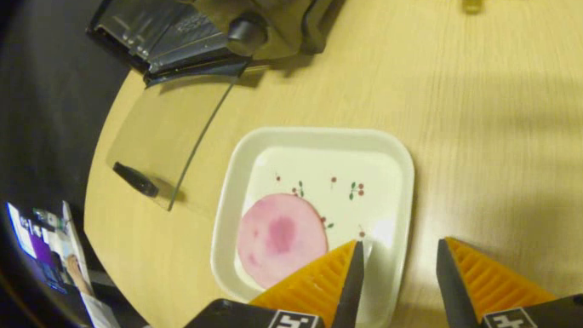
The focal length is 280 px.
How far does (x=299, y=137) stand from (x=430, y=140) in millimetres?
94

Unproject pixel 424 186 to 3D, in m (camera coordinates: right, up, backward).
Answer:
(0.074, -0.016, -0.142)

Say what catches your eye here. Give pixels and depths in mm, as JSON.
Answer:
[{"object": "white square plate", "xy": [323, 166], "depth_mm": 188}, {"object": "pale wooden tabletop", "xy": [528, 106], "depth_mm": 113}, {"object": "round pink slice", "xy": [281, 238], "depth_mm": 187}]

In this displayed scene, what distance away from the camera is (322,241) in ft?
0.56

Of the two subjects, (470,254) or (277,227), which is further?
(277,227)

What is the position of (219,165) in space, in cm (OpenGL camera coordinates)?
(-7.3, -0.3, -26.2)

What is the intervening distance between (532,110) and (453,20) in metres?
0.11

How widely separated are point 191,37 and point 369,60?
0.31 m

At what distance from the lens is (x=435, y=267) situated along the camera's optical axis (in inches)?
4.90

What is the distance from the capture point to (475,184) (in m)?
0.12

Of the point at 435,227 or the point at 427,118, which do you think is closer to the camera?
the point at 435,227

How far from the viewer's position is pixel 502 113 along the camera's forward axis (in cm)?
12.3

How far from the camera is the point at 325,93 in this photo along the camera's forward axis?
0.692 ft

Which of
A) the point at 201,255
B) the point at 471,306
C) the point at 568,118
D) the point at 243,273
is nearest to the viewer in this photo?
the point at 471,306

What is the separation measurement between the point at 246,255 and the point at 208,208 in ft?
0.24

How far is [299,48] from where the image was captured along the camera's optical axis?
0.719ft

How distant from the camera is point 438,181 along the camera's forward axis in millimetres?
137

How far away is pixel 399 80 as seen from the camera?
17.4cm
